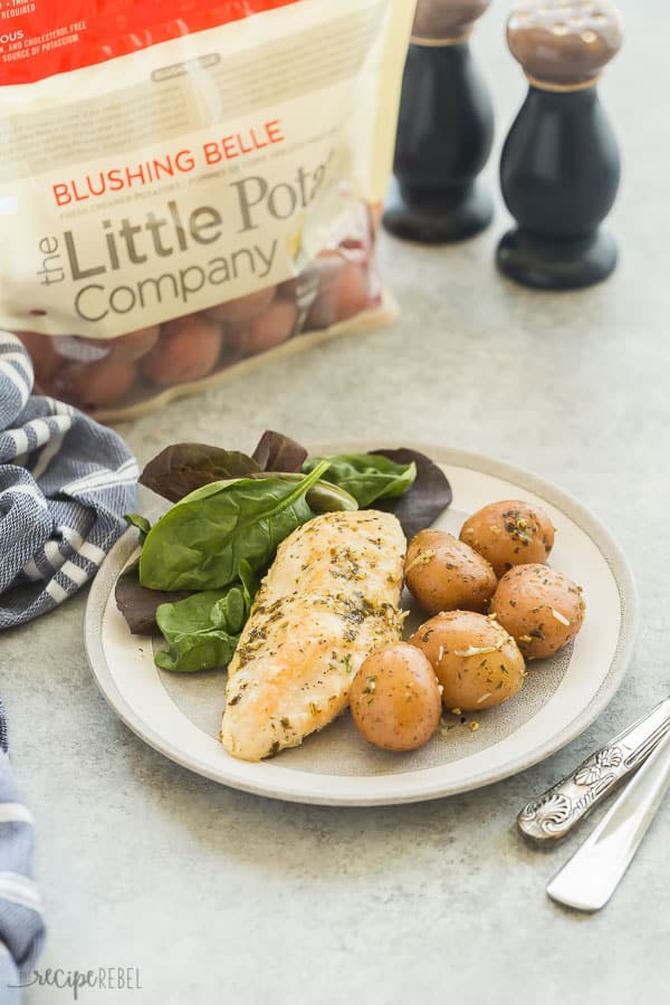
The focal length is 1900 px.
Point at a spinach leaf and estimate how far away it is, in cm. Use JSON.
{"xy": [225, 530], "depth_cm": 95.0}
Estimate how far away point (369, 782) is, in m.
0.84
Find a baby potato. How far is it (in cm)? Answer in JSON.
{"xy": [471, 659], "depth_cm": 86.3}
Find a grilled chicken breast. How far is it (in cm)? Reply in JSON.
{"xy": [313, 629], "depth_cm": 88.2}
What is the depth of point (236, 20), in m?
1.06
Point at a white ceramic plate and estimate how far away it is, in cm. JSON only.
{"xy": [341, 747], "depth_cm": 86.9}
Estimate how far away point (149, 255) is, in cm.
110.1
